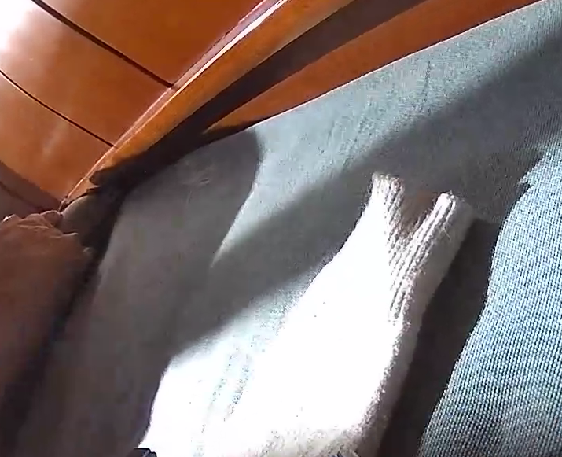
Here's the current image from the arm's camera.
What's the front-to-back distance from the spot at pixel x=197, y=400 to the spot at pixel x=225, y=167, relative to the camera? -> Around 7.2 in
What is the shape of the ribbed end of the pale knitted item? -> Like a short, flattened tube
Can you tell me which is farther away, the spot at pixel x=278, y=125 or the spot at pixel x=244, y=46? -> The spot at pixel x=278, y=125
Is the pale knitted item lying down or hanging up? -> It is lying down on the blue-grey fabric surface.
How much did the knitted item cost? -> Can't tell from the photo
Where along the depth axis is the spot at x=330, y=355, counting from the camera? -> Around 8.4 in
